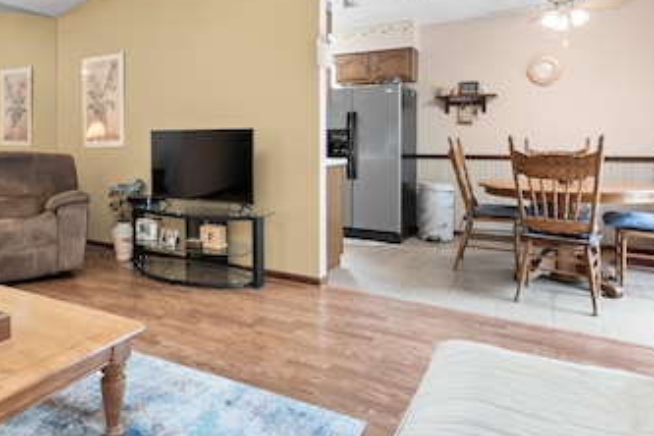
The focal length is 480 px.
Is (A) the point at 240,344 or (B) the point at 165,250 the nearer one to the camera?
(A) the point at 240,344

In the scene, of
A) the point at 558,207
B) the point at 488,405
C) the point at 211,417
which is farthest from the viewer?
the point at 558,207

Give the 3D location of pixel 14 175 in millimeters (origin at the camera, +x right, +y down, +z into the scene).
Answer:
(-2600, -336, 3578)

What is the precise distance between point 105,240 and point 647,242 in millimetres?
5063

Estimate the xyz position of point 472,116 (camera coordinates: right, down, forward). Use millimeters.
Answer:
(1546, -1170, 5565)

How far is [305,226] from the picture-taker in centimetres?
373

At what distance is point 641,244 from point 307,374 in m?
3.88

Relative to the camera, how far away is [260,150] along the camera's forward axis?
3.78 metres

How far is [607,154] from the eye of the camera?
5245mm

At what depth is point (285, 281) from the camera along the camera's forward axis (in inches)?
149

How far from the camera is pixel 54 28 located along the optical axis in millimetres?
4484

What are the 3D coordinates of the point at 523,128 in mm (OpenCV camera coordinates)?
(2003, -1001, 5421)

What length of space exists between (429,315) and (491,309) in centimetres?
44

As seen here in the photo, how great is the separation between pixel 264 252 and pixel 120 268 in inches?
50.1

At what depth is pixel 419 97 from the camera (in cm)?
573

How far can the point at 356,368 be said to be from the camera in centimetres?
246

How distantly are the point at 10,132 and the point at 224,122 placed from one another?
2.62 m

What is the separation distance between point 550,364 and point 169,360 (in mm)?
1628

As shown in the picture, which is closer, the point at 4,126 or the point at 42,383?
the point at 42,383

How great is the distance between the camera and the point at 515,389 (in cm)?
137

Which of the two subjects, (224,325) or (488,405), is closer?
(488,405)

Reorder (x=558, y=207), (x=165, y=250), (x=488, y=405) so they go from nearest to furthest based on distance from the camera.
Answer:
(x=488, y=405), (x=558, y=207), (x=165, y=250)

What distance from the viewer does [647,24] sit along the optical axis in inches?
192
